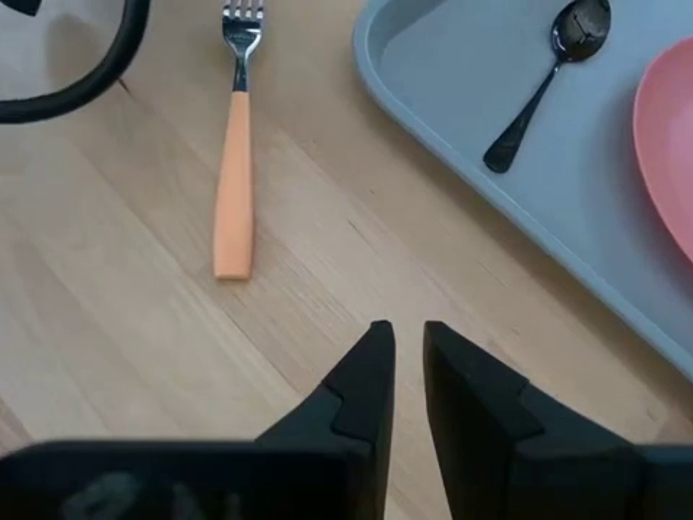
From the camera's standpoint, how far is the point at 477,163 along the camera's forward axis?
0.287 metres

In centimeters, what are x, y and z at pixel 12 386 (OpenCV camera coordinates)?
(-15.0, 5.7, 21.6)

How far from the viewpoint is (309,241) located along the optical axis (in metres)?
0.257

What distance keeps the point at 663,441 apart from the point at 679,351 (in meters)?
0.049

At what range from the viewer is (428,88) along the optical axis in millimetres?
303

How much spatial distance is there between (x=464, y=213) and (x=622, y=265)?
0.337ft

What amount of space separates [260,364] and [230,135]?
12.8 centimetres

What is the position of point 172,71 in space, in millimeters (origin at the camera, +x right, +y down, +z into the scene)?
(-104, -114, 286)

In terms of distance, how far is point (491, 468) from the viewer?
0.065 meters

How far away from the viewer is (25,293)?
0.758ft

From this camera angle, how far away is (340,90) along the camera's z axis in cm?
29.6

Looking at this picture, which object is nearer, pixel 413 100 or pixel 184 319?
pixel 184 319

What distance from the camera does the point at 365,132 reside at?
0.287 metres

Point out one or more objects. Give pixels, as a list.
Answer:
- black cable [41, 106]

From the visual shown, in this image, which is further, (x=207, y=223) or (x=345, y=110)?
(x=345, y=110)

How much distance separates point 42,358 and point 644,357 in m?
0.312

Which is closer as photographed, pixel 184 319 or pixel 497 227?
pixel 184 319

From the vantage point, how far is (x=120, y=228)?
0.248 m
